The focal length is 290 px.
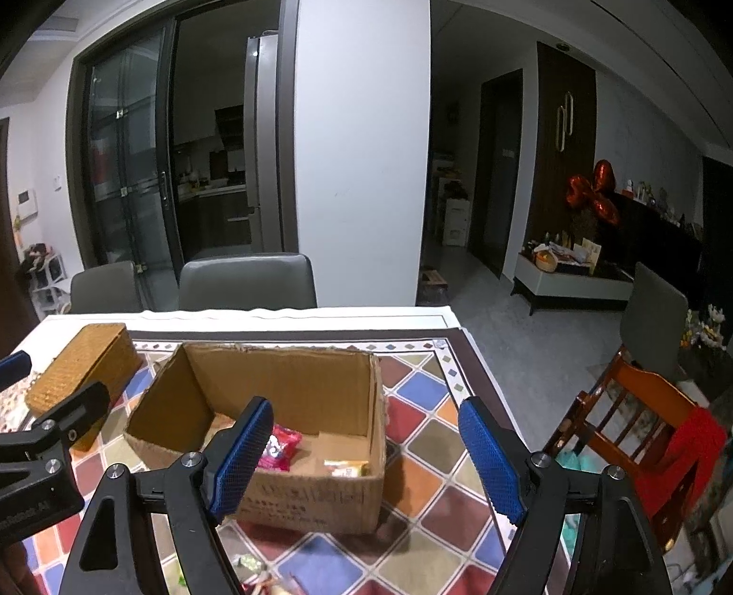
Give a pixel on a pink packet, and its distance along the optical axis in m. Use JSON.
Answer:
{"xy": [281, 448], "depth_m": 0.305}

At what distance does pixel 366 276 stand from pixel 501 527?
1304mm

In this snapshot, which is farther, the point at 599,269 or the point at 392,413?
the point at 599,269

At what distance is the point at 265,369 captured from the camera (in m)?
0.308

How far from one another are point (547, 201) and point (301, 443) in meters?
2.494

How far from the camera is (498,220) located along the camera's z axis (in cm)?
271.4

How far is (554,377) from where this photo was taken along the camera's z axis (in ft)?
4.797

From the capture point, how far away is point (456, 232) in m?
3.436

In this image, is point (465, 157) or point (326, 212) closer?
point (326, 212)

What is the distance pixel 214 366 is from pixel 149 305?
174.9cm

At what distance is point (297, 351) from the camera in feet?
0.980

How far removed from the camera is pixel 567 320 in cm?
204.6

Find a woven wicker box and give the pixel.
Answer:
(84, 367)

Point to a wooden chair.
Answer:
(647, 419)

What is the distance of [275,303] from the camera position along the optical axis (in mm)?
687

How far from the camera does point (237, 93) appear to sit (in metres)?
2.572

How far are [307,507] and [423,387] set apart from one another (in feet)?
0.984

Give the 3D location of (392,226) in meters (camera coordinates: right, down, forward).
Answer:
(0.123, -0.336, 1.361)

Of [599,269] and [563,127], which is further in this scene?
[599,269]

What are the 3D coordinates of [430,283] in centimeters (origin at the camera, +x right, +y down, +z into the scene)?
(43.2, -9.8, 194.8)
